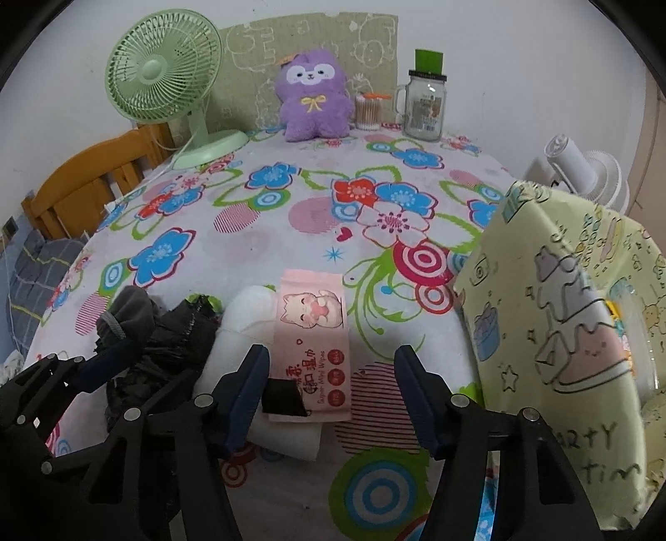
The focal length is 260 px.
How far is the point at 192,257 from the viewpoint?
21.7cm

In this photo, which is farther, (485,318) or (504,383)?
(485,318)

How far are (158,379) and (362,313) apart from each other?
134mm

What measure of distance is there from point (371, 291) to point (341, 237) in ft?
0.21

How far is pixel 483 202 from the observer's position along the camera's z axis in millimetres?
260

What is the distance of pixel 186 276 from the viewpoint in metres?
0.20

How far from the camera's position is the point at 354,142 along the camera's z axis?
0.39 metres

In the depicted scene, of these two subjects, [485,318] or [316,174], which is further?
[316,174]

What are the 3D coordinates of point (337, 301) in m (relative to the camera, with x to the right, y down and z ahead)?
(0.004, 0.009, 0.149)

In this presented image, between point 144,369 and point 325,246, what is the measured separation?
0.544ft

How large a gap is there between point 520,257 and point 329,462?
0.14 meters

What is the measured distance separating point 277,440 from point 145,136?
27.46 inches

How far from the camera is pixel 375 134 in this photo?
1.393 feet

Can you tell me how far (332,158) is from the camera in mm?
342

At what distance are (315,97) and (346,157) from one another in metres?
0.15

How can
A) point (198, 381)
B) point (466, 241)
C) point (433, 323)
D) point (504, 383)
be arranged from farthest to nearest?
1. point (466, 241)
2. point (433, 323)
3. point (198, 381)
4. point (504, 383)

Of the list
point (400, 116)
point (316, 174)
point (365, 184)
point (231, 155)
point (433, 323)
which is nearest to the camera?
point (433, 323)

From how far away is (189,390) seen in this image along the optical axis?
0.378 ft

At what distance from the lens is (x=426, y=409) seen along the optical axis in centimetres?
6.9

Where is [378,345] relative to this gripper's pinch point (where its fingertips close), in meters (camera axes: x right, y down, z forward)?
(0.028, 0.001, 0.024)

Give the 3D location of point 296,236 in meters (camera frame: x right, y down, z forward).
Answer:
(-0.031, -0.044, 0.225)

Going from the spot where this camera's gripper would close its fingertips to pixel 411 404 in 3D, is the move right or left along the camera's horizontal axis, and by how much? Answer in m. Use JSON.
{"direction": "right", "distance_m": 0.028}

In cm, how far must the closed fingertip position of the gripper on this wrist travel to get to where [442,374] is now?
6.8

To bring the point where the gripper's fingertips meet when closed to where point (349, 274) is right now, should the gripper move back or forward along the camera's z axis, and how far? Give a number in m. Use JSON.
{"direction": "forward", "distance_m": 0.064}

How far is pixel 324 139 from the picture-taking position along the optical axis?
0.41m

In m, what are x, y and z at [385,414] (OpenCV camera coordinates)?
(0.030, 0.070, 0.125)

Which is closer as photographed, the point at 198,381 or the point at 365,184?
the point at 198,381
